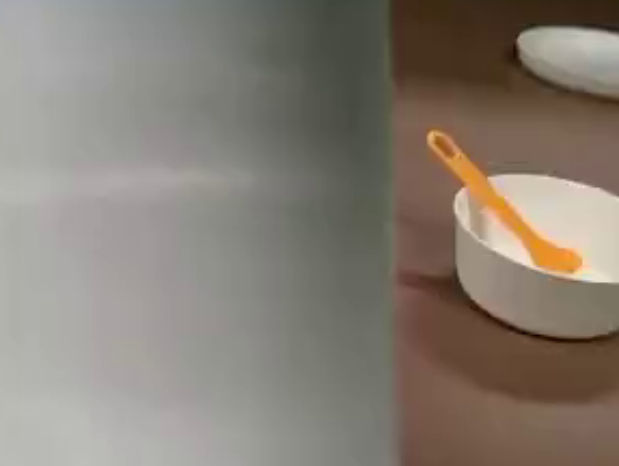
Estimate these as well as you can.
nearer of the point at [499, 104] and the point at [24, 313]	the point at [24, 313]
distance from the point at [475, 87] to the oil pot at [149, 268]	29.9 in
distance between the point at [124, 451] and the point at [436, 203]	20.1 in
